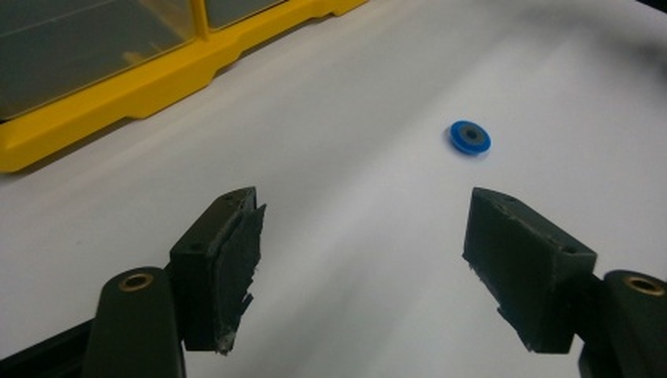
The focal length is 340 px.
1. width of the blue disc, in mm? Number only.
28
